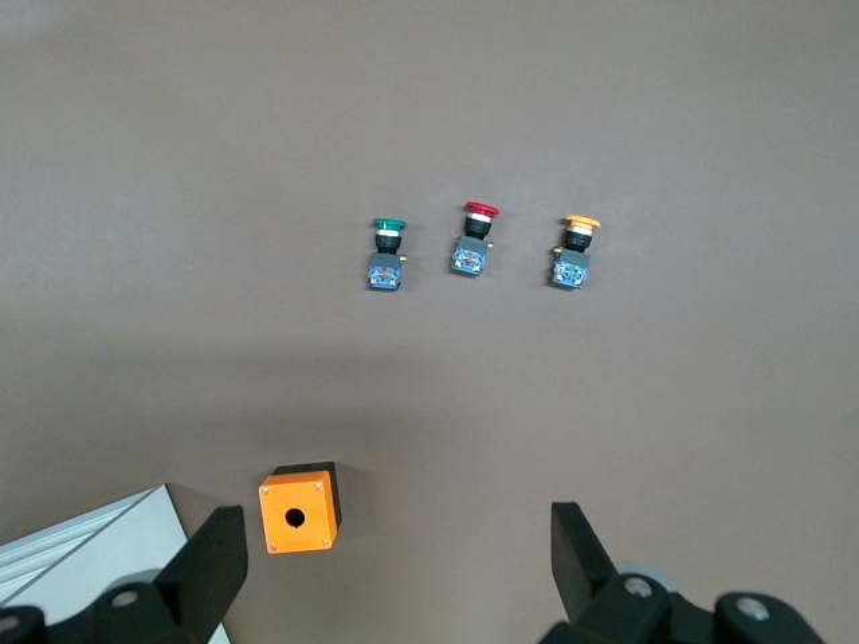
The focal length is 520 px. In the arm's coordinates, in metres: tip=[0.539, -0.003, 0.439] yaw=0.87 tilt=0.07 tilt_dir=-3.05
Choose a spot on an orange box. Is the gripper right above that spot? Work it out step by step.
Orange box: at (299, 499)
Spot straight below the gripper: (439, 349)
Gap right in the picture ≈ -0.153 m
Gap up in the picture ≈ -0.158 m
Picture right, in the arm's axes = (cos(yaw), sin(yaw)) = (cos(0.87), sin(0.87)) = (0.645, 0.764)
Picture up, in the arm's axes = (-sin(yaw), cos(yaw)) = (-0.764, 0.645)
Move = gap right × picture right + gap up × picture up = -0.153 × (0.645, 0.764) + (-0.158) × (-0.764, 0.645) = (0.022, -0.219) m
Target = tip + move = (0.539, -0.003) + (0.022, -0.219) = (0.561, -0.222) m
Length of the move = √(0.022² + (-0.219)²) = 0.220 m
Lined up (within 0.02 m)? 0.220 ≥ 0.02, so no
